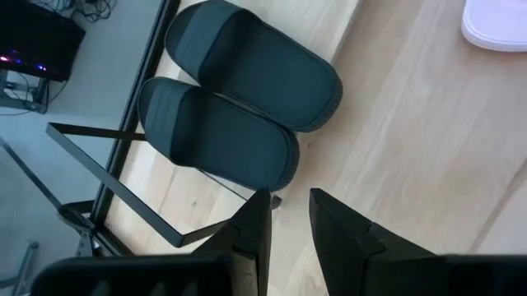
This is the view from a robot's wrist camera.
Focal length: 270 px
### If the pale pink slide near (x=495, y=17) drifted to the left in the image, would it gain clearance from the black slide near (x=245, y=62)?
no

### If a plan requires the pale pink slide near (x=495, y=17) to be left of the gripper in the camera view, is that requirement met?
no

